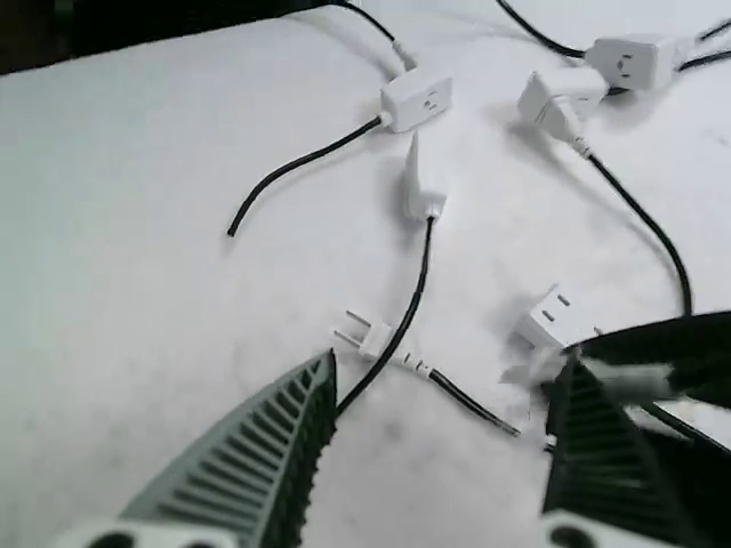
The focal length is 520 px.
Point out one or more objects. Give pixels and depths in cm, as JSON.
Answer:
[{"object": "white worktop", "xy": [138, 228], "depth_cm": 28.6}, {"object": "loose two-prong plug", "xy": [371, 336], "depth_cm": 24.8}, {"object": "angled white plug", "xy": [559, 96], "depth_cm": 29.0}, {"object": "slim white plug", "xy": [414, 184], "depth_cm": 27.6}]

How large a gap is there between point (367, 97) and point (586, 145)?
0.128m

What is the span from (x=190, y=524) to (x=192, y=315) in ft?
0.633

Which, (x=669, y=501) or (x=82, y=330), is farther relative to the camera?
(x=82, y=330)

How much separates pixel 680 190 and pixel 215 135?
26.1cm

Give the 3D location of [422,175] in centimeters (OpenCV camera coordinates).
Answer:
(3.6, -4.9, 27.4)

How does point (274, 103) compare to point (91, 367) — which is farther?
point (274, 103)

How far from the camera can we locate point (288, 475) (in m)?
0.093

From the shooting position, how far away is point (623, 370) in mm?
119

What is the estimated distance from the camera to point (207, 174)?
0.299 meters

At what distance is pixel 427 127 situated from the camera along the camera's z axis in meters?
0.302

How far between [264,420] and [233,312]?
167 mm

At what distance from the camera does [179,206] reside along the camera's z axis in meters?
0.291

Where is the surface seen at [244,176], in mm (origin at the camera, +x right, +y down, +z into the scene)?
(-62, -52, 297)

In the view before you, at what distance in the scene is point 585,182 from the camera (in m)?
0.282

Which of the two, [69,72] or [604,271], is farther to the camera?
[69,72]

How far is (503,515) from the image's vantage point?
0.216 m

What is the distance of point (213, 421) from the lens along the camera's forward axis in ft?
0.782
